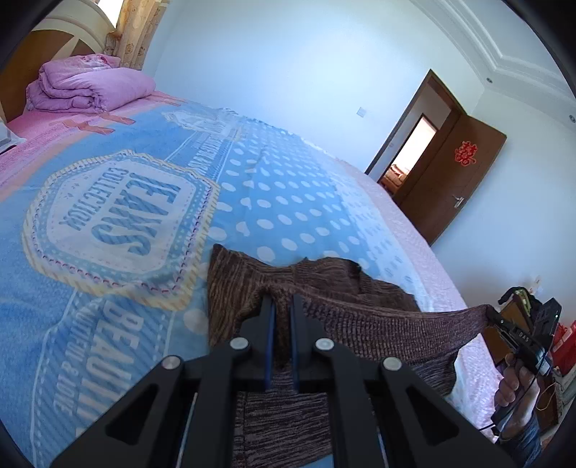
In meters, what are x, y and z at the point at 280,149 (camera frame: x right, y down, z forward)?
(-0.003, -0.379, 0.818)

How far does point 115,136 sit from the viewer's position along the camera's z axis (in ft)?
1.224

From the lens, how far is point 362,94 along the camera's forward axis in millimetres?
1734

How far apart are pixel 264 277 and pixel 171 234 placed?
0.462ft

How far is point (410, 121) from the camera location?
3277 millimetres

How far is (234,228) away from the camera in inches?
13.71

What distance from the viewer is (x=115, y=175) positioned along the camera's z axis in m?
0.293

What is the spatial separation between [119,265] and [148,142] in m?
0.369

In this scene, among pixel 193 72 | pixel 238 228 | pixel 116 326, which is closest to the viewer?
pixel 116 326

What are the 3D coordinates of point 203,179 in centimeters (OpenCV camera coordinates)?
(-15.4, -13.1, 40.3)

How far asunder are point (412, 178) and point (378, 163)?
1.531 m

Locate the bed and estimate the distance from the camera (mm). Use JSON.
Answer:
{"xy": [107, 288], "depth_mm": 176}

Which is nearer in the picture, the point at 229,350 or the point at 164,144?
the point at 229,350

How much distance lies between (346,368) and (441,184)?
9.570 feet

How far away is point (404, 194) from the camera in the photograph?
2670 mm

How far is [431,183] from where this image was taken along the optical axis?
2235 millimetres

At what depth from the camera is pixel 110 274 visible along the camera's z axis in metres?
0.189

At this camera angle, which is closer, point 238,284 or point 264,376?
point 264,376
